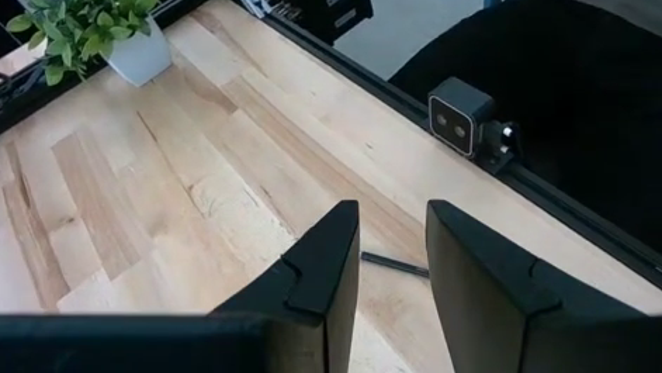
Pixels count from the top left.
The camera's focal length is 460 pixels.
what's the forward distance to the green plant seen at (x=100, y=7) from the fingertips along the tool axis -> 356 mm
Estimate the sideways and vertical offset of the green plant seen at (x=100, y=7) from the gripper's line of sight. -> Left: 255 mm, then up: 25 mm
